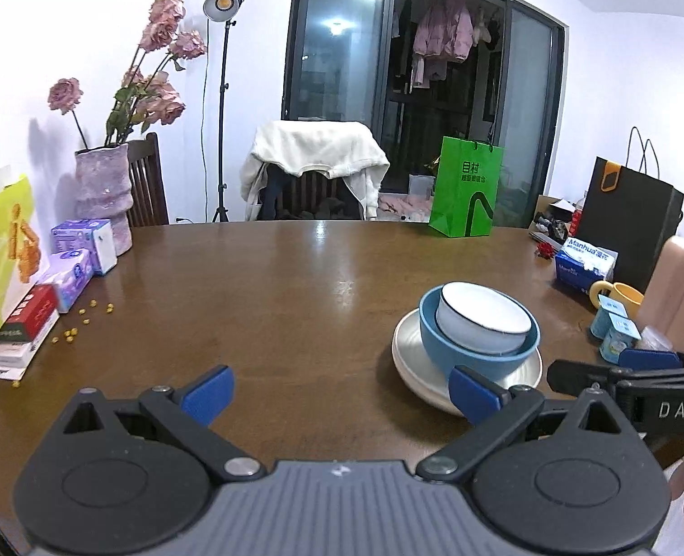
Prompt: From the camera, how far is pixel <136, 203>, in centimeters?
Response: roughly 98.0 centimeters

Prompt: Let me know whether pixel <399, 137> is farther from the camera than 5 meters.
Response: nope

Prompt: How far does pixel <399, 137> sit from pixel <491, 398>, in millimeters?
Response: roughly 4197 millimeters

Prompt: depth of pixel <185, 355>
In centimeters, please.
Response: roughly 39.8 centimeters

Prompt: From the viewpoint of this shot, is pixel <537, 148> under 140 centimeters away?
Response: nope

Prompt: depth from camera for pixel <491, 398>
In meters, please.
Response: roughly 0.098 meters

